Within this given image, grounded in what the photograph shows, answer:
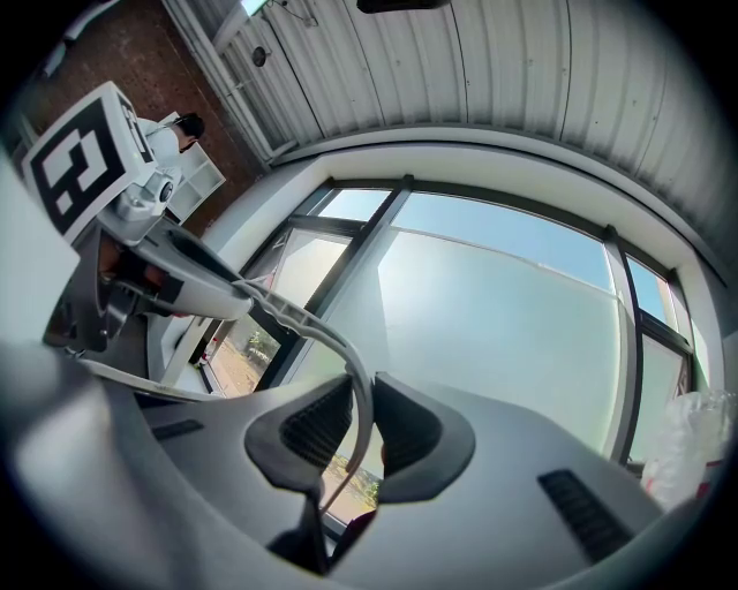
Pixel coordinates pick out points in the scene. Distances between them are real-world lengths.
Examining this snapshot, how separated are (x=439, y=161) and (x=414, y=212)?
44.5 centimetres

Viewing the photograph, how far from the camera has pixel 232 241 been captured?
115.4 centimetres

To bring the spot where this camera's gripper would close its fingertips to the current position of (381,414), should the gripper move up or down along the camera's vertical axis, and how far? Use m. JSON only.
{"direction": "down", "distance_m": 0.020}

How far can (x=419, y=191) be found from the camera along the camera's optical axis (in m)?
1.295

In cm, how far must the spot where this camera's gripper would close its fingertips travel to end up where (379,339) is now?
71.6

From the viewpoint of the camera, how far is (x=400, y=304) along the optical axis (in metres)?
0.857

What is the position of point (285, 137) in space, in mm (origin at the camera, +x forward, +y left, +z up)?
(1767, 1124, 2083)

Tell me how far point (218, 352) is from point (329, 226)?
4.327 feet

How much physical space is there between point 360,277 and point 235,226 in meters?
1.214

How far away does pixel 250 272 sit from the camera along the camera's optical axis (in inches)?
51.91

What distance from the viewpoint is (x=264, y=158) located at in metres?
1.749

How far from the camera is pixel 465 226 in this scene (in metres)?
0.998

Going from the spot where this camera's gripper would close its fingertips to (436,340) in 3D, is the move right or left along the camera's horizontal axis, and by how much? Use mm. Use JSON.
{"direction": "right", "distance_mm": 307}

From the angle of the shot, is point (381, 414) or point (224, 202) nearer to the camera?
point (381, 414)

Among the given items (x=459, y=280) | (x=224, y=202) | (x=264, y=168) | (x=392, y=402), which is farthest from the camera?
(x=264, y=168)

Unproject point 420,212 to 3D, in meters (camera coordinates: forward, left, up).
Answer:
(1.183, -0.381, 0.575)

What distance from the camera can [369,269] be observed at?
3.383ft

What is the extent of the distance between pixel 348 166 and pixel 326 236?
0.826m

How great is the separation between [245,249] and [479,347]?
1748 mm

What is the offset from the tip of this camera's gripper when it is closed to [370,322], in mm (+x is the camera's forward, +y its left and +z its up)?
(751, -19, -103)

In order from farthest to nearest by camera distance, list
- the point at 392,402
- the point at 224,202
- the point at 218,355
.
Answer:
the point at 224,202 → the point at 218,355 → the point at 392,402

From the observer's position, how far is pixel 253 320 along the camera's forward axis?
3.658 ft

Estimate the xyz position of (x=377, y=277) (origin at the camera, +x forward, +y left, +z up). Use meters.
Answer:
(0.984, -0.053, 0.079)

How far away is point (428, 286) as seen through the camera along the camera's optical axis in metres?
0.864

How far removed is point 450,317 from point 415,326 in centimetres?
16.6

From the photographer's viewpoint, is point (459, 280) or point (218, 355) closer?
point (459, 280)

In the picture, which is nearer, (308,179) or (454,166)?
(454,166)
